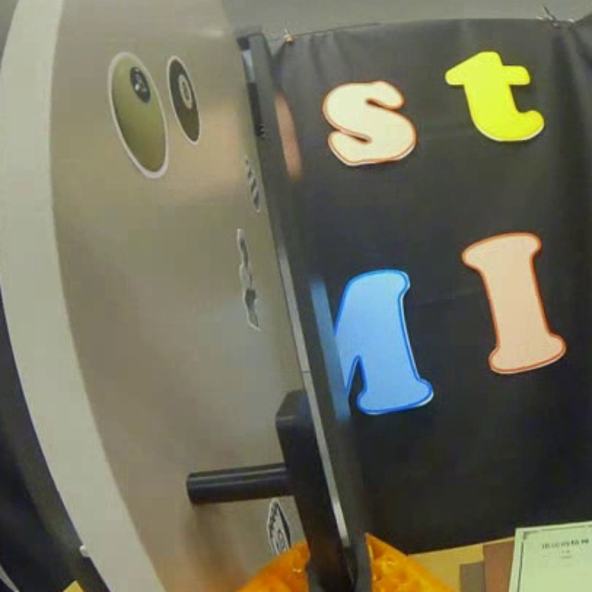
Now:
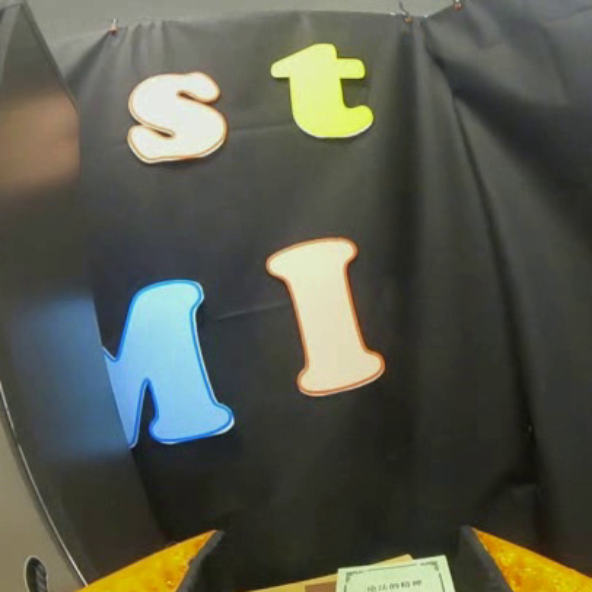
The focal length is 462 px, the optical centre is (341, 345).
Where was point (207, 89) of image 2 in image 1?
[392, 97]
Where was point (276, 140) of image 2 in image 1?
[460, 143]
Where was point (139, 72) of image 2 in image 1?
[324, 80]
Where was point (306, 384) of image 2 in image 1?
[497, 363]
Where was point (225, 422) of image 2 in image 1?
[425, 395]
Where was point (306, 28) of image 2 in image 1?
[468, 36]
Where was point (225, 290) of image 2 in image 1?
[427, 279]
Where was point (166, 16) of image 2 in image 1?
[336, 25]
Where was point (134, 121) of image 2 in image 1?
[332, 127]
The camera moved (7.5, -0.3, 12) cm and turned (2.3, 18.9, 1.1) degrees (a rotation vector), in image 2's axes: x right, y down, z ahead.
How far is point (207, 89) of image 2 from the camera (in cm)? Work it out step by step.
Same point in image 1: (392, 97)
Lens distortion: too large to triangulate
Depth by eye ≈ 77.8 cm
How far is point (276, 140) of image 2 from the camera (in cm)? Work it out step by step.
Same point in image 1: (460, 143)
Lens distortion: too large to triangulate
Depth by eye ≈ 83.8 cm
